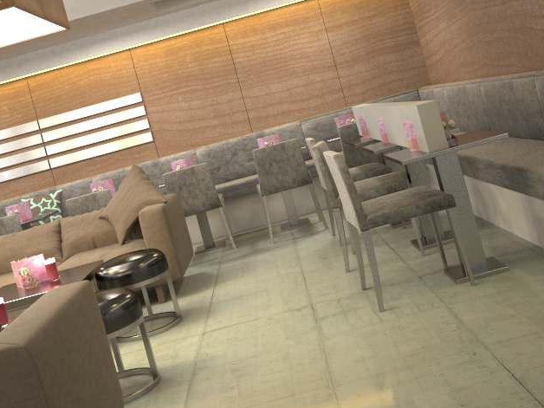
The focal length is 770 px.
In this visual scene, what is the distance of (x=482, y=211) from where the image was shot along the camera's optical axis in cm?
501

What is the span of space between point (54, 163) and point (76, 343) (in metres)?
5.39

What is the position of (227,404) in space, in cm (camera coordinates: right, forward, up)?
(-17, 304, -76)

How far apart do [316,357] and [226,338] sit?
29.2 inches

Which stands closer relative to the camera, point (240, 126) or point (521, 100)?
point (521, 100)

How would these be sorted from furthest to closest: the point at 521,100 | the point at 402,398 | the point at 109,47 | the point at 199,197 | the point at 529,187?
the point at 109,47 → the point at 199,197 → the point at 521,100 → the point at 529,187 → the point at 402,398

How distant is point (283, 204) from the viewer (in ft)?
23.6

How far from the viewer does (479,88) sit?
17.6 feet

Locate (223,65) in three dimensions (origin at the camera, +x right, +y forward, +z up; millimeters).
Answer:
(-482, 7469, 1368)

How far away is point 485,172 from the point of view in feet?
14.3

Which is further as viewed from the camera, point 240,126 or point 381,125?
point 240,126

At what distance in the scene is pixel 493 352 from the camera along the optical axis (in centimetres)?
286

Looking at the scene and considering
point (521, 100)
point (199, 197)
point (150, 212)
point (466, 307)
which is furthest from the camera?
point (199, 197)

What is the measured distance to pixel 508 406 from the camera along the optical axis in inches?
95.6

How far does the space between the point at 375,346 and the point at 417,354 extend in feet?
0.79

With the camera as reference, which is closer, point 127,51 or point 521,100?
point 521,100

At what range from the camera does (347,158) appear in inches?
242

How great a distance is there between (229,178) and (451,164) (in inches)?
151

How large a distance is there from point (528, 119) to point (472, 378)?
2.34 meters

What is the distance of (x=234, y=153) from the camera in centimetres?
740

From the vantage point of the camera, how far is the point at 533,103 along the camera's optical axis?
14.5ft

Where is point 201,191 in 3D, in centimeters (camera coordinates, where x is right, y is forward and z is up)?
(-57, 614, 11)

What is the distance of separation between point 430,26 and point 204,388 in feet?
15.3
